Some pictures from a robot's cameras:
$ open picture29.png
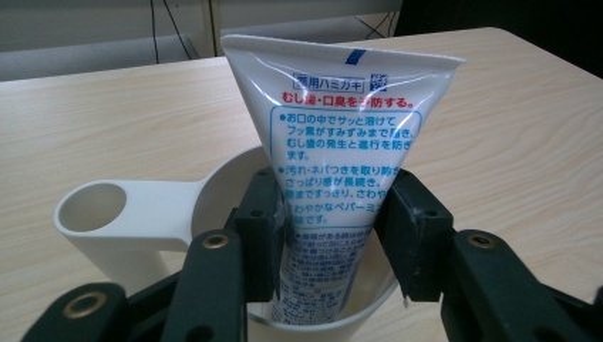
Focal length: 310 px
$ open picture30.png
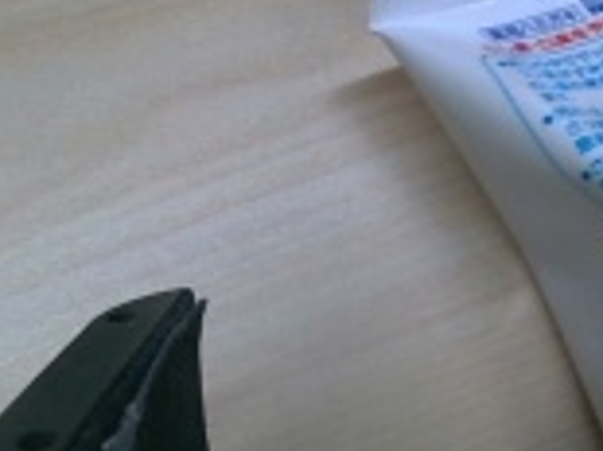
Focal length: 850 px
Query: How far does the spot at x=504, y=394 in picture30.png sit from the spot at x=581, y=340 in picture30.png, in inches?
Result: 0.7
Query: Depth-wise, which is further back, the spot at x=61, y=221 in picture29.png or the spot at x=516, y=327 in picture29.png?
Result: spot at x=61, y=221 in picture29.png
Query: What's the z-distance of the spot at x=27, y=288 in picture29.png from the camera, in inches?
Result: 6.8
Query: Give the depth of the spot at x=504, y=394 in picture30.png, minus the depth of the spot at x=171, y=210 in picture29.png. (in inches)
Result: 1.8
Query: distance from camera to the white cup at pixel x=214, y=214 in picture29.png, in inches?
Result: 4.0
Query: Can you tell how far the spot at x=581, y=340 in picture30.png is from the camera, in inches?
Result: 5.5
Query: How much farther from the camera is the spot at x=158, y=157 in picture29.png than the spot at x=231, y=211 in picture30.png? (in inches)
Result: 3.9
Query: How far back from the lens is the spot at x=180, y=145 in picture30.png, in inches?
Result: 6.0
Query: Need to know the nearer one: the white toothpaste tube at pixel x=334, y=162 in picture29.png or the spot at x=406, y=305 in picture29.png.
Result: white toothpaste tube at pixel x=334, y=162 in picture29.png
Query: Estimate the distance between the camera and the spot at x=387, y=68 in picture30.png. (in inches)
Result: 6.2
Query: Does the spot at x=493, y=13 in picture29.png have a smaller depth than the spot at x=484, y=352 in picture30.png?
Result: No
